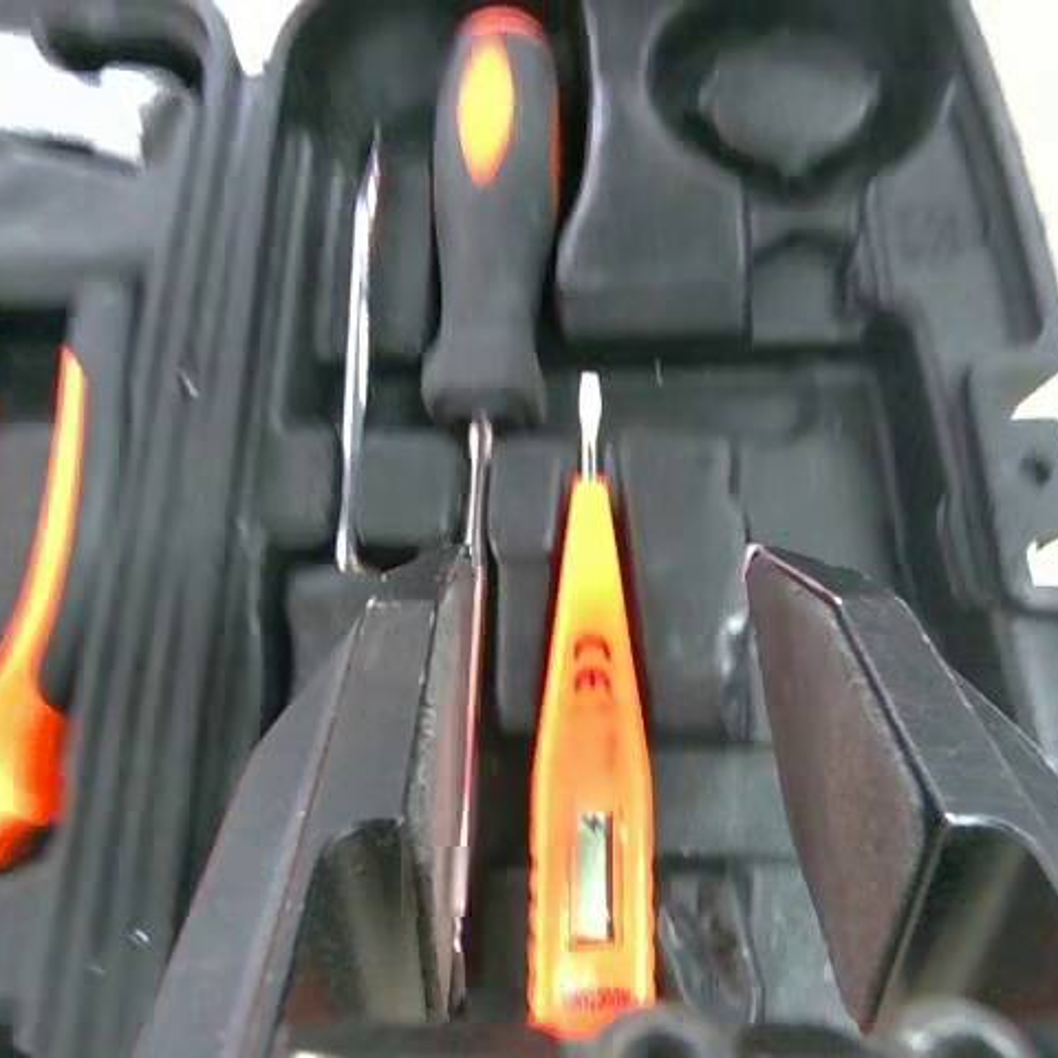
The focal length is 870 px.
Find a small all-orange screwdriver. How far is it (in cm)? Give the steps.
Location: (587, 730)
Opposite edges: (541, 706), (642, 706)
Apparent size = 642 − 541 = 101 px
Physical size ≈ 1.5 cm
Distance from the camera = focal length × physical size / apparent size = 870 × 1.5 / 101 = 12.9 cm
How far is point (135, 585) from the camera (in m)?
0.141
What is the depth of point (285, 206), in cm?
17.0
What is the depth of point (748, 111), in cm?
17.3
